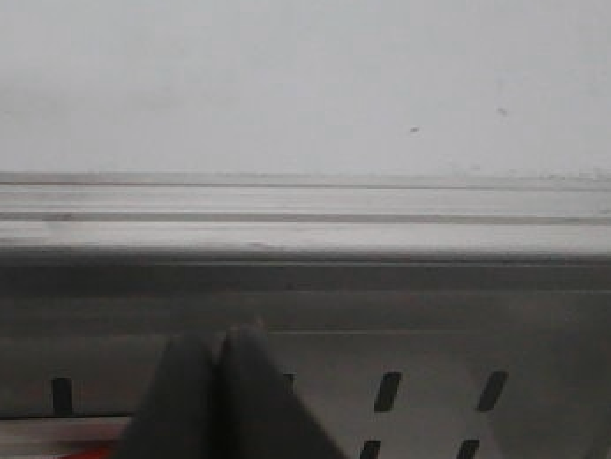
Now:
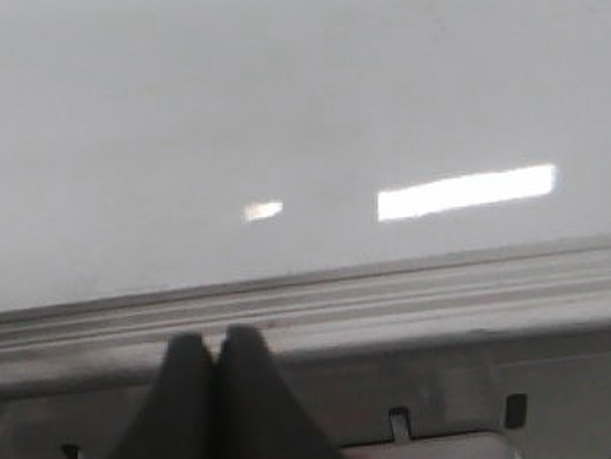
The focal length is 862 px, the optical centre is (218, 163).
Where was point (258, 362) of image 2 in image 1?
on the gripper
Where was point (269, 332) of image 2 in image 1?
[62, 225]
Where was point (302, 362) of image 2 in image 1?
[89, 258]
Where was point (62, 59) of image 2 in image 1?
out of view
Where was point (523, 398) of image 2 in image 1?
[290, 378]
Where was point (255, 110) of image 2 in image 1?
[84, 15]
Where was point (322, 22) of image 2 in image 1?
out of view
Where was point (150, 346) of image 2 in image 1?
out of view
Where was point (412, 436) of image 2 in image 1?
hidden
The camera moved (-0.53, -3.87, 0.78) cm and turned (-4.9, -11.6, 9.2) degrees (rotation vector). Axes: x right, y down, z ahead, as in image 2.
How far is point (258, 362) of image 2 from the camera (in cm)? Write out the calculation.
In image 1: it moves with the camera, so can't triangulate
Depth ≈ 10.3 cm
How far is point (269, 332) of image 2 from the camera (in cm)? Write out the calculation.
In image 1: (62, 225)
Lens distortion: small
With the camera's turn undone = (62, 225) rotated by (4.9, 11.6, -9.2) degrees = (244, 161)
Parallax in y = 161 − 332 = -171 px
Pixels from centre = 161 − 163 = -2 px
Depth = (focal length × move down − pixels from centre × move ahead) / parallax = (862 × (-3.87) − (-2) × 0.78) / (-171) = (-3335.94 − (-1.56)) / (-171) = -3334.38 / (-171) = 19.5 cm
